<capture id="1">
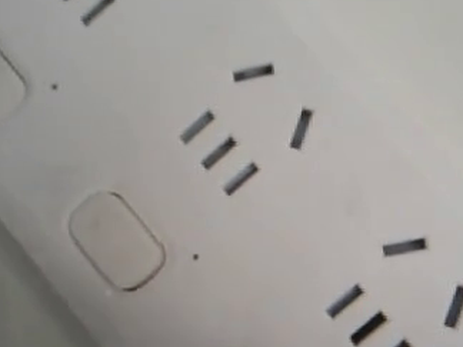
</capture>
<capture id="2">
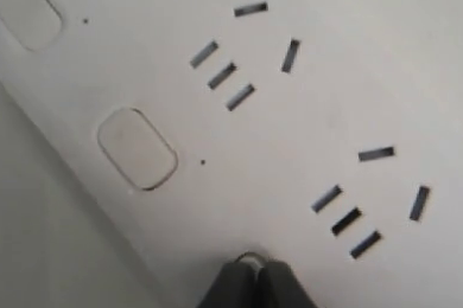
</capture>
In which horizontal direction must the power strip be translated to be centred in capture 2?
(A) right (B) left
A

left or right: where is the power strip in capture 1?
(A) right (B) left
B

